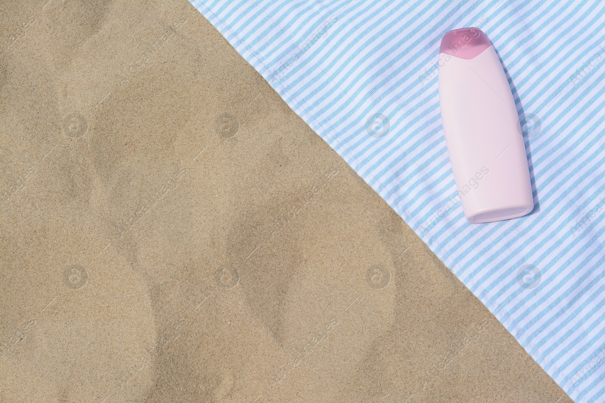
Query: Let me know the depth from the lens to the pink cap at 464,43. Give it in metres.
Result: 0.601
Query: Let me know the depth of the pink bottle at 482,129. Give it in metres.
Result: 0.587
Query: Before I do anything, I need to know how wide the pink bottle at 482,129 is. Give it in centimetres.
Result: 7.2
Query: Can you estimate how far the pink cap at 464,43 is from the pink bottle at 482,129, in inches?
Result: 3.5
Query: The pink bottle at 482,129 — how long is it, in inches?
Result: 7.4
